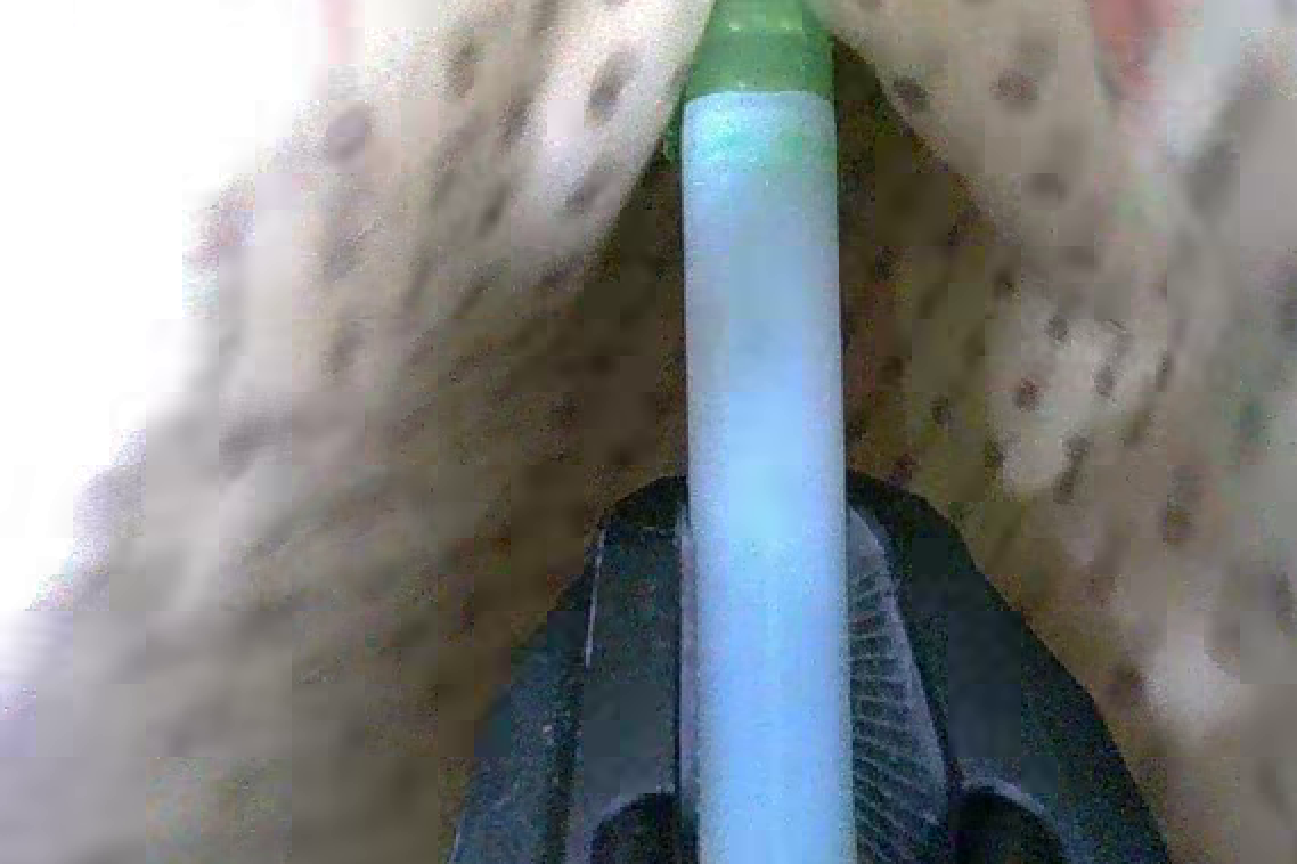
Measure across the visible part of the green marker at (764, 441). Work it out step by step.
Real span ~ 1.4 cm
Endpoints: (688, 443), (845, 439)
Span in pixels = sqrt((845 - 688)**2 + (443 - 439)**2) = 157 px
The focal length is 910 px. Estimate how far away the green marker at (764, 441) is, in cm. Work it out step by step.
Depth = focal length * real span / span in pixels = 910 * 1.4 / 157 = 8.1 cm
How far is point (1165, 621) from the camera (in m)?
0.07
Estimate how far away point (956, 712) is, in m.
0.06
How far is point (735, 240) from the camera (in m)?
0.08
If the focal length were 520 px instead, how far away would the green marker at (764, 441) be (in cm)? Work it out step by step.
Depth = focal length * real span / span in pixels = 520 * 1.4 / 157 = 4.6 cm
